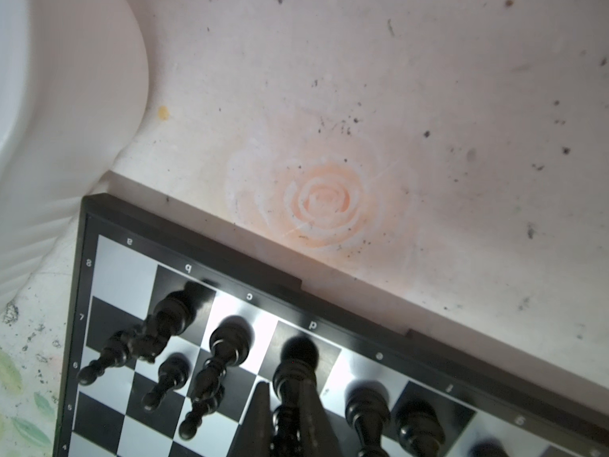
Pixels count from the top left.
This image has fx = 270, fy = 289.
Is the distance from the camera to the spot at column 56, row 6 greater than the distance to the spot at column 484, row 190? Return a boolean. false
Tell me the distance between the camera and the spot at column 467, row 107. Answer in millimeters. 115
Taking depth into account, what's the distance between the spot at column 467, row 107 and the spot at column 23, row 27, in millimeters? 142
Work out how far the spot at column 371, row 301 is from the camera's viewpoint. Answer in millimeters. 133
